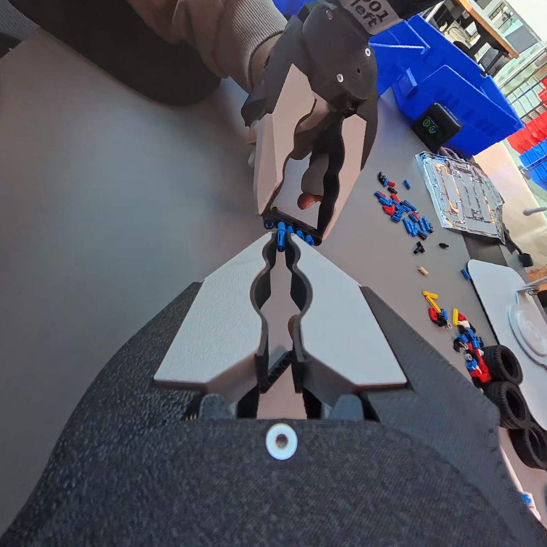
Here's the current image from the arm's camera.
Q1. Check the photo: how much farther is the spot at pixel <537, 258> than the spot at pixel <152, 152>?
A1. Approximately 2159 mm

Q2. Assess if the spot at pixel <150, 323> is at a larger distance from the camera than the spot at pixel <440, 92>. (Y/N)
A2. N

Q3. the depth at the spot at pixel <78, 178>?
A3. Approximately 191 mm

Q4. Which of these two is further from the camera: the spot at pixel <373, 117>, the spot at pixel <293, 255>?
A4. The spot at pixel <373, 117>

